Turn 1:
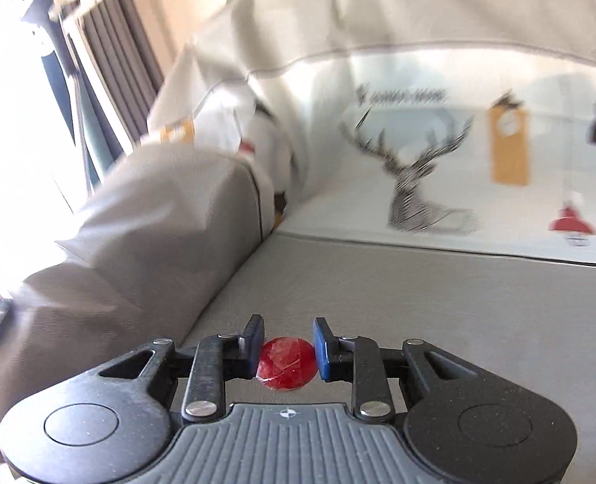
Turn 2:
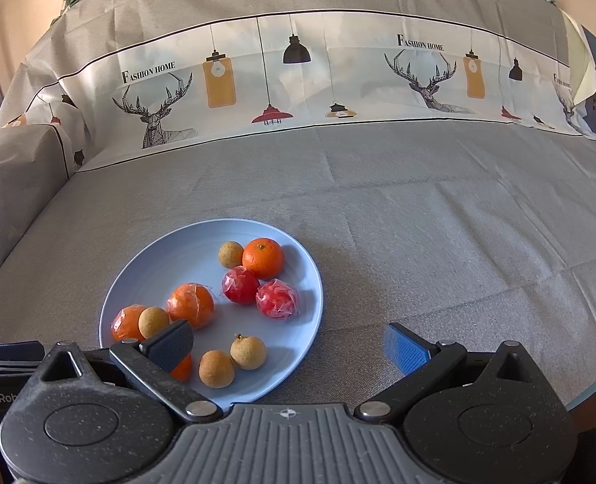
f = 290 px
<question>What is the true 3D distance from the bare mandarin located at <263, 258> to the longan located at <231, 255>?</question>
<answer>I get 0.036m.</answer>
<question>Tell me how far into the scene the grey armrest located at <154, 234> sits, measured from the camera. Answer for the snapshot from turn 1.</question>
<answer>I'd say 0.254m.</answer>
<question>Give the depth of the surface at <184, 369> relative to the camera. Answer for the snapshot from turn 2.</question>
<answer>Estimated at 0.192m.</answer>
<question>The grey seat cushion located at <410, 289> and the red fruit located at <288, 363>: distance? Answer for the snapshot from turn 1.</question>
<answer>They're about 0.214m apart.</answer>
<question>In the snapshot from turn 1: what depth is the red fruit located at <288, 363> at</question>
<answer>The depth is 0.119m.</answer>
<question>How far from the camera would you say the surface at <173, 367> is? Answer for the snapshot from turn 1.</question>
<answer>I'd say 0.081m.</answer>
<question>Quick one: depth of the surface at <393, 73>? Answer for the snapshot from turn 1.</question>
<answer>I'd estimate 0.351m.</answer>
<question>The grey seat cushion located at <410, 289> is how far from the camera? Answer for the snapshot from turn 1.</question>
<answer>It's 0.295m away.</answer>
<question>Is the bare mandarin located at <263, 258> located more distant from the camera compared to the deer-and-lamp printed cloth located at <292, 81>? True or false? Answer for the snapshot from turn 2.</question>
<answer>False.</answer>
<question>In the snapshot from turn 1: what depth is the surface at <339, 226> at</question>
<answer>0.405m, roughly.</answer>
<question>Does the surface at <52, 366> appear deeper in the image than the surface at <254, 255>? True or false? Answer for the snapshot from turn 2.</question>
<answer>False.</answer>
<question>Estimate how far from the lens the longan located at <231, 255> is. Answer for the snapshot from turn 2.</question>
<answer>The longan located at <231, 255> sits about 0.269m away.</answer>
